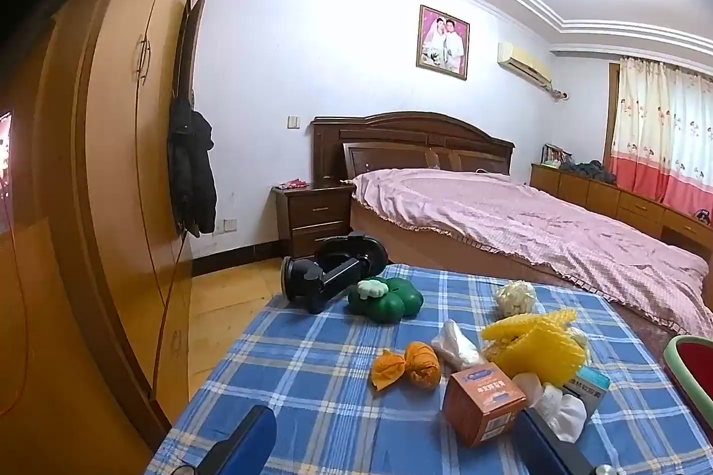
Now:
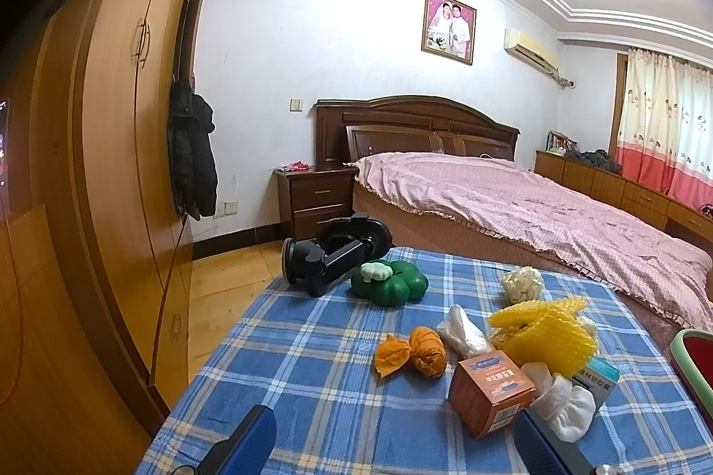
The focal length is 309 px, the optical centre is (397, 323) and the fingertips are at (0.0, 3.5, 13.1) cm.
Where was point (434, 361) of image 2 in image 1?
[429, 374]
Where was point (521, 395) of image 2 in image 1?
[512, 404]
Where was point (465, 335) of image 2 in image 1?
[458, 349]
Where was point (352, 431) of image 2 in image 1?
[350, 442]
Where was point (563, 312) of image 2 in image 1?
[552, 324]
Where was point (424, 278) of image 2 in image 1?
[418, 295]
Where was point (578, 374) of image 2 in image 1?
[568, 383]
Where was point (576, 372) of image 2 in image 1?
[566, 381]
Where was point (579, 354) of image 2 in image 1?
[568, 364]
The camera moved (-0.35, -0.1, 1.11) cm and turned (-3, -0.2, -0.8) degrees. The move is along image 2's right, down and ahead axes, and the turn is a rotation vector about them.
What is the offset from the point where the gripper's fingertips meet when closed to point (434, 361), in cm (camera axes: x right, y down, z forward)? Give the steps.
Match in image 1: (429, 374)
Lens distortion: small
With the camera's turn undone = (429, 374) rotated by (3, 0.2, 0.8) degrees = (429, 358)
Parallax in x = 429 - 434 = -5 px, too small to triangulate
Depth ≈ 25.9 cm
Right of the camera = (x - centre x) × depth / focal length = (434 - 397) × 25.9 / 309 = 3.1 cm
Down from the camera = (y - centre y) × depth / focal length = (361 - 323) × 25.9 / 309 = 3.2 cm
Offset = (right, down, depth) - fingertips = (3.1, 3.2, 25.9) - (0.0, 3.5, 13.1) = (3.1, -0.3, 12.8) cm
Between the fingers? no
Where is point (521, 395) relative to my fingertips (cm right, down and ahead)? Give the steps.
Match in image 1: (512, 404)
Lens distortion: too large to triangulate
Depth ≈ 20.4 cm
Right of the camera ≈ 8.9 cm
Down from the camera ≈ 5.1 cm
Offset = (right, down, depth) - fingertips = (8.9, 5.1, 20.4) - (0.0, 3.5, 13.1) = (8.9, 1.6, 7.3) cm
Between the fingers? no
